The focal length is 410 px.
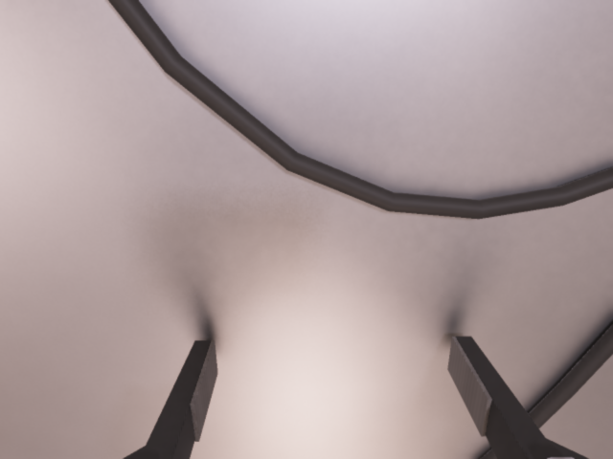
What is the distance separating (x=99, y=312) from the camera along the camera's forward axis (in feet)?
0.442

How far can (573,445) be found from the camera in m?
0.168

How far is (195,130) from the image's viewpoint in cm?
11.1

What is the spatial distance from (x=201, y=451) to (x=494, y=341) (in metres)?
0.120

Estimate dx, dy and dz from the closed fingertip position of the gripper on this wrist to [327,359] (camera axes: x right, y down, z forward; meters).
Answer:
(-0.002, 0.004, 0.007)

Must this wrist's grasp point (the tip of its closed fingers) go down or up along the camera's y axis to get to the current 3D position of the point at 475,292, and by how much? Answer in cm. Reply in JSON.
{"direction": "up", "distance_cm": 2.2}

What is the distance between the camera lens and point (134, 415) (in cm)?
15.4

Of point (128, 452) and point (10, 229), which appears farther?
point (128, 452)

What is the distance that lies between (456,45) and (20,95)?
4.43 inches

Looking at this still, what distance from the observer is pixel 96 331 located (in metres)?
0.138

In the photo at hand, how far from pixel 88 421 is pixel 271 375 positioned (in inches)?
2.85

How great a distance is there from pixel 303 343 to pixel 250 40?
96 mm

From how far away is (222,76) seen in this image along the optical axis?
0.347 ft

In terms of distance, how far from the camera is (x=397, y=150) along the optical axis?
115 millimetres

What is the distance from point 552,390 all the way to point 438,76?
0.408ft

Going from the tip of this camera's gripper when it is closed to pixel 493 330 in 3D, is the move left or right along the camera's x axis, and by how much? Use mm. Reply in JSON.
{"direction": "right", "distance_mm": 56}

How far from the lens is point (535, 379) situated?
15.3 cm

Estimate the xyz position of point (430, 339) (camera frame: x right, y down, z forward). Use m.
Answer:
(0.043, 0.039, 0.144)

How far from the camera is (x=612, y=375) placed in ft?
0.502

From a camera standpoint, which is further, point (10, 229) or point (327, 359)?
point (327, 359)

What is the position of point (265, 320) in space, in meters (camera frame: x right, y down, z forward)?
(-0.014, 0.031, 0.138)

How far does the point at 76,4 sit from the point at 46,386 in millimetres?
126

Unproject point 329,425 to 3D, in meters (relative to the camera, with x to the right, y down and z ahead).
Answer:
(0.009, 0.076, 0.159)

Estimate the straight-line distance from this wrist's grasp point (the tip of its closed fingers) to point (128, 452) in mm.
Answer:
94
